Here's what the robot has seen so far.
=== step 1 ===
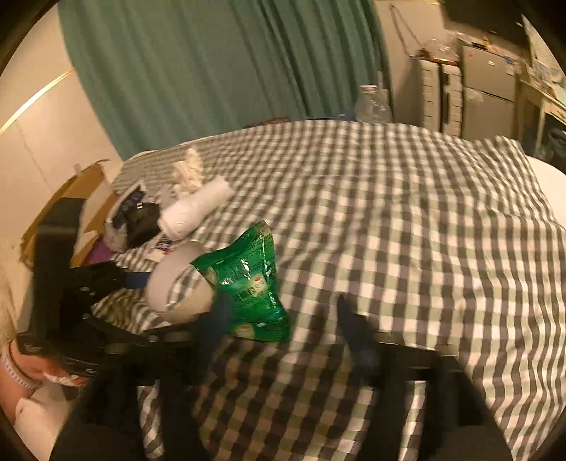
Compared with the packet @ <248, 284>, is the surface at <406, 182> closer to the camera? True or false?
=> False.
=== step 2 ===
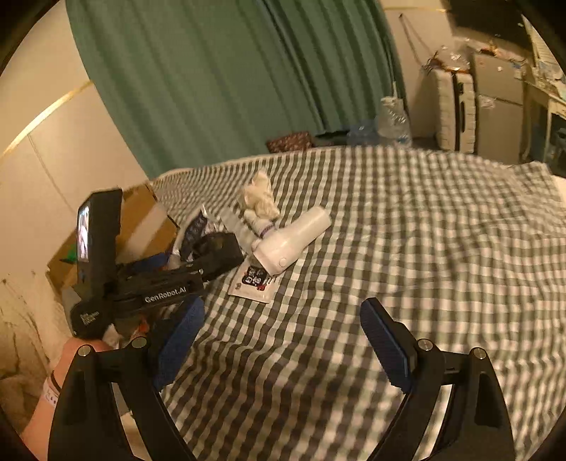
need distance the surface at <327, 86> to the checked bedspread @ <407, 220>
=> 74.2 inches.
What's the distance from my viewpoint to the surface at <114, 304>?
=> 4.9 inches.
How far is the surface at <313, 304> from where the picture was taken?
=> 8.5 inches.
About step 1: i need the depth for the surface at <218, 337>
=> 3.6 inches.
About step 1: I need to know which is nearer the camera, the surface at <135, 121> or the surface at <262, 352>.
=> The surface at <262, 352>.
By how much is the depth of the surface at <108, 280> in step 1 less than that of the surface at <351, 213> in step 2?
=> 4.2 inches.
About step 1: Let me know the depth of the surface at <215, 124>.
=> 45.1 inches.
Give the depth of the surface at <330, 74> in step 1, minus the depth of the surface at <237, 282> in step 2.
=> 46.1 inches.
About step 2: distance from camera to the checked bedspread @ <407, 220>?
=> 9.0 inches.
